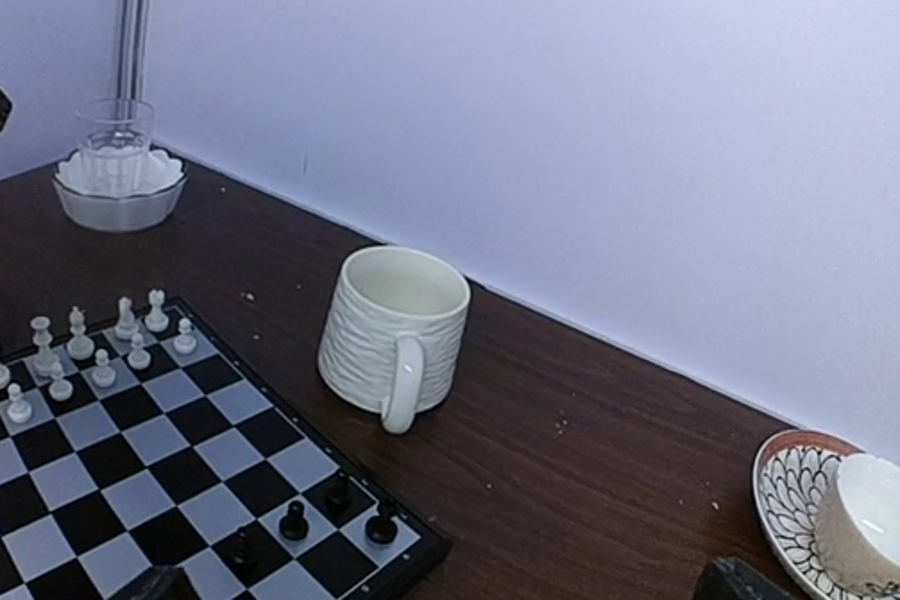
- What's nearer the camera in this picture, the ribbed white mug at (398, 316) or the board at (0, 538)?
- The board.
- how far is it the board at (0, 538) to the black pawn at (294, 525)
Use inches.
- 6.3 inches.
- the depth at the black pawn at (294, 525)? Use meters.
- 0.300 meters.
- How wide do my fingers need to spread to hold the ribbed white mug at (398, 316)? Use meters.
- 0.094 meters.
